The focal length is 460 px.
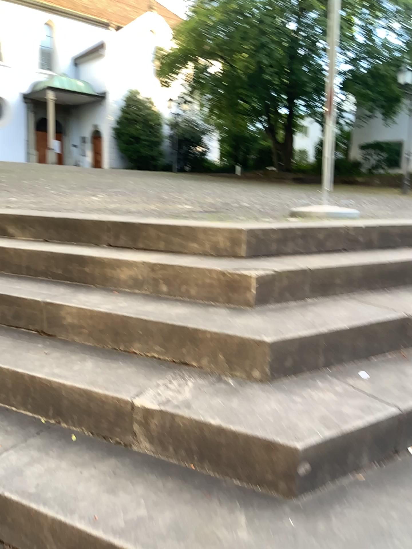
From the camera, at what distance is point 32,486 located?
3.84 ft

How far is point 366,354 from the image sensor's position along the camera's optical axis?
169 cm

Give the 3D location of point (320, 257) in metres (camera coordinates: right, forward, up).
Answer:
(0.58, 2.35, 0.06)

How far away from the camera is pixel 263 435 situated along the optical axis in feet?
4.01

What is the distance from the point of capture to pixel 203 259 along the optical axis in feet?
7.02

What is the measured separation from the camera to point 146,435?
1.37 metres

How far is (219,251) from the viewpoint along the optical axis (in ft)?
7.45

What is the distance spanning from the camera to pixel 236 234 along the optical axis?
91.0 inches

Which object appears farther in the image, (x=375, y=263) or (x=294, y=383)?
(x=375, y=263)

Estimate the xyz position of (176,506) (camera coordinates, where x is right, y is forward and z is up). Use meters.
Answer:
(-0.07, 1.11, -0.57)

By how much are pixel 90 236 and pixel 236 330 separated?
126cm

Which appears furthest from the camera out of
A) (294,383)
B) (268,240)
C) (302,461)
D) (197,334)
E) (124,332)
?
(268,240)

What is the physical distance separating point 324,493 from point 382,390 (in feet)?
1.59

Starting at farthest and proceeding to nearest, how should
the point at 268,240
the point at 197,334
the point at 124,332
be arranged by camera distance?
the point at 268,240
the point at 124,332
the point at 197,334

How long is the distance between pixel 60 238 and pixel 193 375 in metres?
1.38

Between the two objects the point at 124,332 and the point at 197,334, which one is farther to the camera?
the point at 124,332

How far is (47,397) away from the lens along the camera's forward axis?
1.52 meters

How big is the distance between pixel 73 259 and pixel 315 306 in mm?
1217

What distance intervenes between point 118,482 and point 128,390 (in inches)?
11.4

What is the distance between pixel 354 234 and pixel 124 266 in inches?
53.7

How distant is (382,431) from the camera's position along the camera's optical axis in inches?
51.4

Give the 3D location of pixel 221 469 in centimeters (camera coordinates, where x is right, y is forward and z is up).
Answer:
(4, 123, -54)
